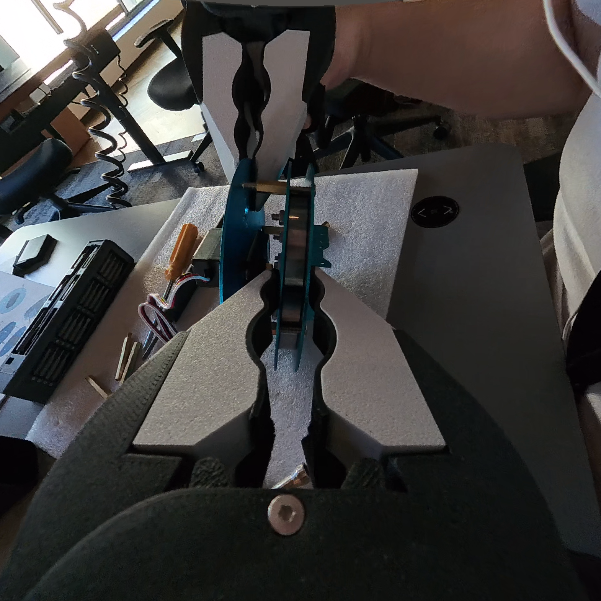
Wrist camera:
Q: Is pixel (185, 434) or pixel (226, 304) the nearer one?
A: Pixel (185, 434)
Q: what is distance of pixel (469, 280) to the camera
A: Around 0.209 m
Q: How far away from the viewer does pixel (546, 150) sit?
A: Around 1.118 m
